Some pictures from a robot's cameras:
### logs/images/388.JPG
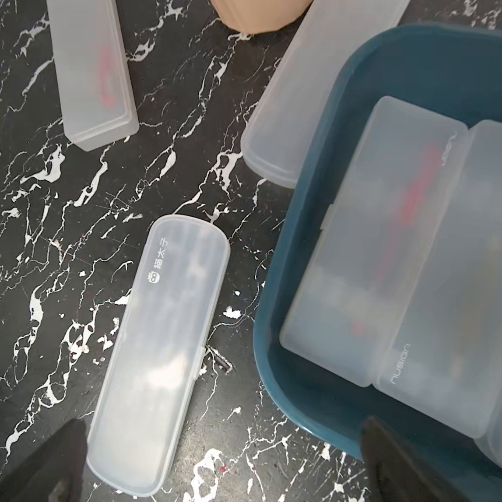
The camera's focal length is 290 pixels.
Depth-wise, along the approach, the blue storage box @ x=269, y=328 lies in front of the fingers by 8 centimetres.
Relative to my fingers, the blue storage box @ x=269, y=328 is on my right.
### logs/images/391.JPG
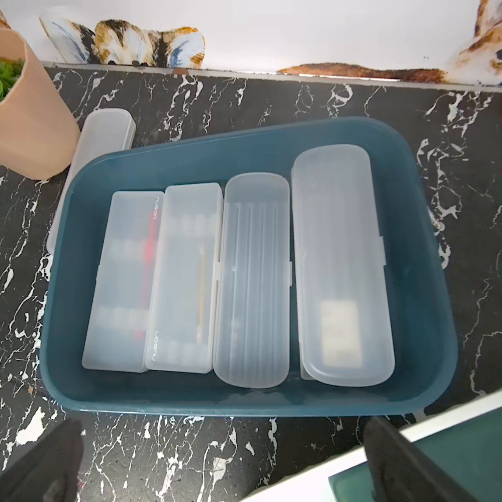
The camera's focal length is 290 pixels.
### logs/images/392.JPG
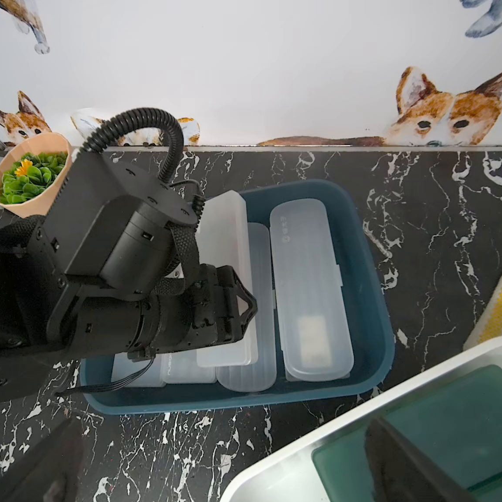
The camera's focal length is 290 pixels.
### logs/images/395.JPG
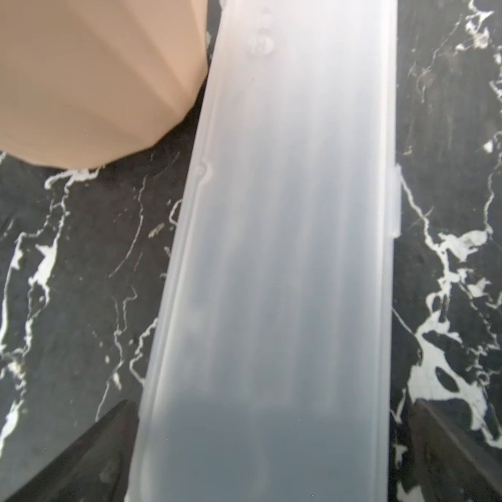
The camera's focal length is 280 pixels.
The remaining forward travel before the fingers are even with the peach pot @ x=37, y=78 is 2 centimetres.
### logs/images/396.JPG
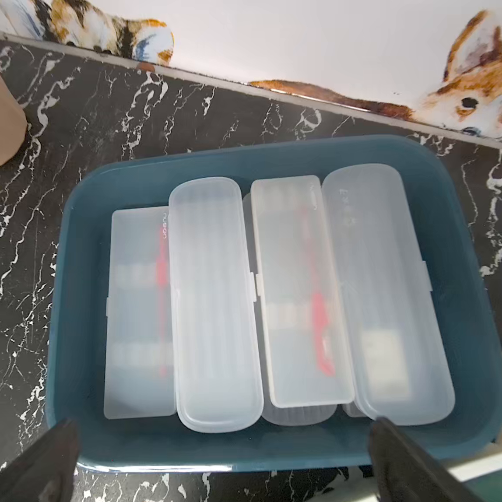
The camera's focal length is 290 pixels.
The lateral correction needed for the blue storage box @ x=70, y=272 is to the left.
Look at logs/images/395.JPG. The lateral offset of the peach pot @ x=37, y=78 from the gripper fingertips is 6 centimetres left.
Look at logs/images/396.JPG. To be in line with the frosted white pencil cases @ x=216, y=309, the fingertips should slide 1 centimetre left.
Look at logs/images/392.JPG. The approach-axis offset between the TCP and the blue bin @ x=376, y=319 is 19 centimetres.
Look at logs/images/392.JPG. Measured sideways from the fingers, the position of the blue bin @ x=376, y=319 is 16 centimetres right.
